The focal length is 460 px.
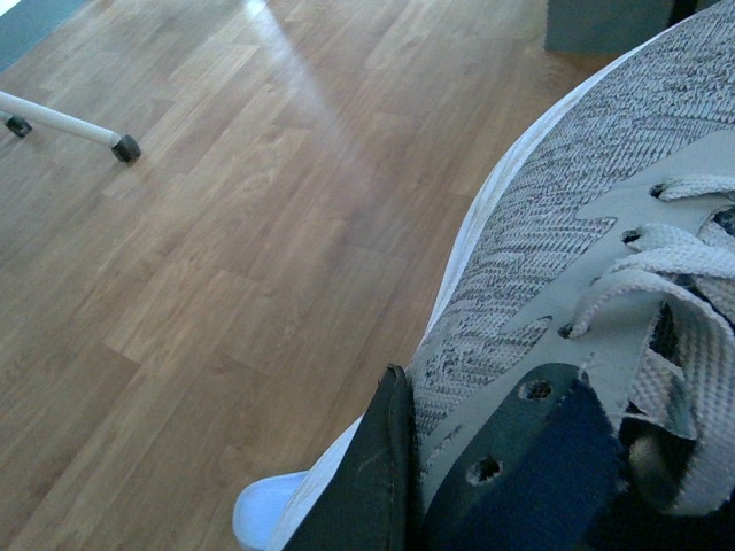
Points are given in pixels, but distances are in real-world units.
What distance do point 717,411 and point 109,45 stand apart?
1868 mm

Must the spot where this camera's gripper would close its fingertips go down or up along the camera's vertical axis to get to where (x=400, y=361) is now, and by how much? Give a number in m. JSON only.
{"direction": "down", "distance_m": 0.082}

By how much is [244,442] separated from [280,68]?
895mm

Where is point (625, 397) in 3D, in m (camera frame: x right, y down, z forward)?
(0.038, 0.017, 0.066)

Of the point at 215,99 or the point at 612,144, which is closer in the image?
the point at 612,144

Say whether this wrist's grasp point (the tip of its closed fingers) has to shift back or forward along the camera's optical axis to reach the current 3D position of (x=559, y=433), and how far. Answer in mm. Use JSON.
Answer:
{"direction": "back", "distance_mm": 40}

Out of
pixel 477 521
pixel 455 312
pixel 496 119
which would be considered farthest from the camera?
pixel 496 119

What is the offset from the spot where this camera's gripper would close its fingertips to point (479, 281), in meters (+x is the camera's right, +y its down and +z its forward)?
(0.017, -0.021, 0.003)

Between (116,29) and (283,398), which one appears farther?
(116,29)

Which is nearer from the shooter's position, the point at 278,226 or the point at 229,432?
the point at 229,432

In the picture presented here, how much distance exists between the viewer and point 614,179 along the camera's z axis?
0.102m

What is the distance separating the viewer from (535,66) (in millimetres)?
854

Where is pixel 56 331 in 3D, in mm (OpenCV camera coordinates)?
(-559, 88, 818)

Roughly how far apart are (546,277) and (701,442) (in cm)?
3.7

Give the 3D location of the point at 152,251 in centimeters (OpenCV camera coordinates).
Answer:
(-40.5, -5.7, 86.1)

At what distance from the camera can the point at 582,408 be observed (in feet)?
0.211

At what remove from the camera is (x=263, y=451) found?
1.926ft

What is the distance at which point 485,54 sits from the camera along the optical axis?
0.918 m

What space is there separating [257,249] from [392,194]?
9.72 inches

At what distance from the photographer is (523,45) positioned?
2.956ft

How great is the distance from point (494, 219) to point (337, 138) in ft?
2.687

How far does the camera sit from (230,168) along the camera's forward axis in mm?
938

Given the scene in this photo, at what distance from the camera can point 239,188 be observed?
2.924 feet

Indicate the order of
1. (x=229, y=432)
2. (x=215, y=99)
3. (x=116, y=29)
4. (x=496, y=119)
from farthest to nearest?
(x=116, y=29) > (x=215, y=99) > (x=496, y=119) > (x=229, y=432)

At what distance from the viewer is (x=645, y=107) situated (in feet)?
0.375

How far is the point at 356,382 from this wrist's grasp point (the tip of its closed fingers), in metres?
0.512

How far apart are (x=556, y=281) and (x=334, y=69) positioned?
42.34 inches
